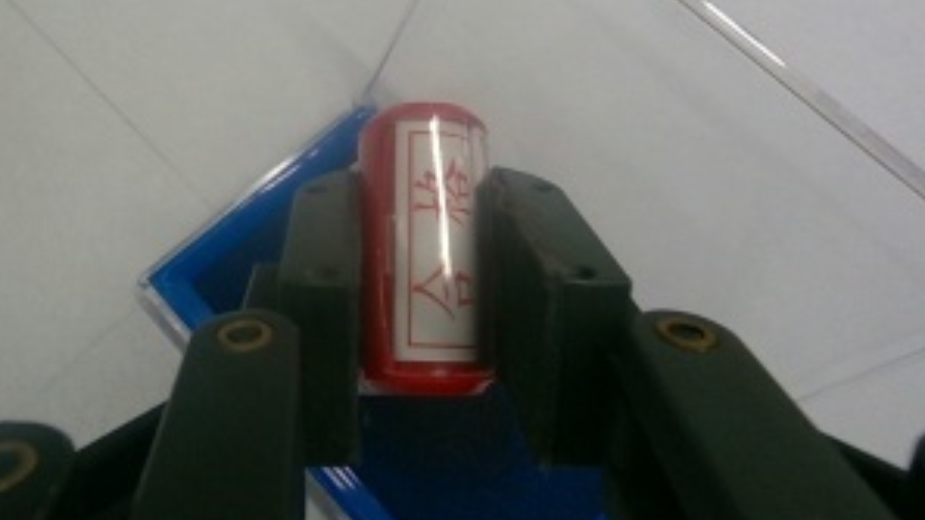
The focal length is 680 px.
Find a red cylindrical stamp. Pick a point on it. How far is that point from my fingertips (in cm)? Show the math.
Where the fingertips would meet: at (416, 228), depth: about 11.2 cm
Red cylindrical stamp: at (425, 244), depth: about 9.6 cm
Ahead = object depth - fingertip depth = 9.6 - 11.2 = -1.6 cm
Right of the fingertips: about 0.0 cm
Down from the fingertips: about 0.1 cm
Straight-line distance = sqrt(ahead^2 + right^2 + down^2) = sqrt((-1.6)^2 + 0.0^2 + 0.1^2) = 1.6 cm
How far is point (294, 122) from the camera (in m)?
0.22
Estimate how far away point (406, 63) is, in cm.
21.7
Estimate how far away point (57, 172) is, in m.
0.21
